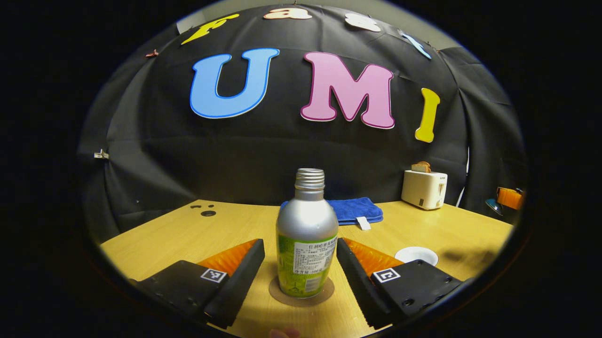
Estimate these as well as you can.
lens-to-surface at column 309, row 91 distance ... 41 cm
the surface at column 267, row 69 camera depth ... 38 cm
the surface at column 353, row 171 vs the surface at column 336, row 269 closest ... the surface at column 336, row 269
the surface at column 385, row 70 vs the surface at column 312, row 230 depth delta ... 28 cm
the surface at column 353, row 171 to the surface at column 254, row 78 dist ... 49 cm
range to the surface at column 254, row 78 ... 39 cm
